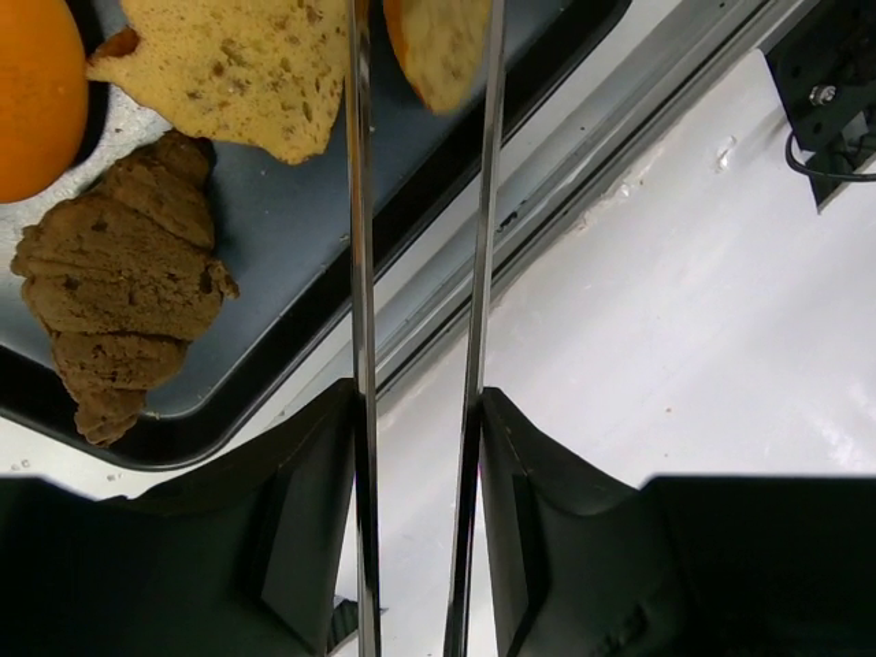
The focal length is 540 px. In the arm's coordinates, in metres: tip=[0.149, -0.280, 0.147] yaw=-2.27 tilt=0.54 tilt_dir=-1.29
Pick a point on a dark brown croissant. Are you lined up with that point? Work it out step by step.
Dark brown croissant: pixel (123, 288)
Going straight down, the gripper lands at: (342, 258)
Gap right in the image ≈ -0.086 m
Gap up in the image ≈ 0.012 m (measured parallel to the ground, though from here the point appears below the landing spot)
Image right, in the arm's axes = (cos(yaw), sin(yaw)) = (cos(-2.27), sin(-2.27)) = (-0.644, -0.765)
Image up, in the arm's axes = (-sin(yaw), cos(yaw)) = (0.765, -0.644)
Move = gap right · image right + gap up · image up = -0.086 · (-0.644, -0.765) + 0.012 · (0.765, -0.644) = (0.065, 0.058) m
Target = tip + move = (0.149, -0.280) + (0.065, 0.058) = (0.214, -0.222) m
Distance to move = √(0.065² + 0.058²) = 0.087 m
Lined up (within 0.02 m)? 0.087 ≥ 0.02, so no
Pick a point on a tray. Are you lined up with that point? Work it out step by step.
Tray: pixel (301, 233)
Going straight down, the gripper lands at: (342, 258)
Gap right in the image ≈ -0.019 m
Gap up in the image ≈ 0.013 m
Image right, in the arm's axes = (cos(yaw), sin(yaw)) = (cos(-2.27), sin(-2.27)) = (-0.644, -0.765)
Image up, in the arm's axes = (-sin(yaw), cos(yaw)) = (0.765, -0.644)
Move = gap right · image right + gap up · image up = -0.019 · (-0.644, -0.765) + 0.013 · (0.765, -0.644) = (0.022, 0.006) m
Target = tip + move = (0.149, -0.280) + (0.022, 0.006) = (0.171, -0.274) m
Distance to move = √(0.022² + 0.006²) = 0.023 m
Lined up (within 0.02 m)? 0.023 ≥ 0.02, so no
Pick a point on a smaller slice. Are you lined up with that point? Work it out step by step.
Smaller slice: pixel (438, 48)
Going straight down, the gripper lands at: (342, 258)
Gap right in the image ≈ 0.039 m
Gap up in the image ≈ 0.090 m
Image right, in the arm's axes = (cos(yaw), sin(yaw)) = (cos(-2.27), sin(-2.27)) = (-0.644, -0.765)
Image up, in the arm's axes = (-sin(yaw), cos(yaw)) = (0.765, -0.644)
Move = gap right · image right + gap up · image up = 0.039 · (-0.644, -0.765) + 0.090 · (0.765, -0.644) = (0.044, -0.088) m
Target = tip + move = (0.149, -0.280) + (0.044, -0.088) = (0.193, -0.368) m
Distance to move = √(0.044² + (-0.088)²) = 0.098 m
Lined up (within 0.02 m)? 0.098 ≥ 0.02, so no
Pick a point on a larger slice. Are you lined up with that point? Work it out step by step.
Larger slice: pixel (233, 62)
Going straight down, the gripper lands at: (342, 258)
Gap right in the image ≈ -0.037 m
Gap up in the image ≈ 0.085 m
Image right, in the arm's axes = (cos(yaw), sin(yaw)) = (cos(-2.27), sin(-2.27)) = (-0.644, -0.765)
Image up, in the arm's axes = (-sin(yaw), cos(yaw)) = (0.765, -0.644)
Move = gap right · image right + gap up · image up = -0.037 · (-0.644, -0.765) + 0.085 · (0.765, -0.644) = (0.089, -0.026) m
Target = tip + move = (0.149, -0.280) + (0.089, -0.026) = (0.238, -0.306) m
Distance to move = √(0.089² + (-0.026)²) = 0.093 m
Lined up (within 0.02 m)? 0.093 ≥ 0.02, so no
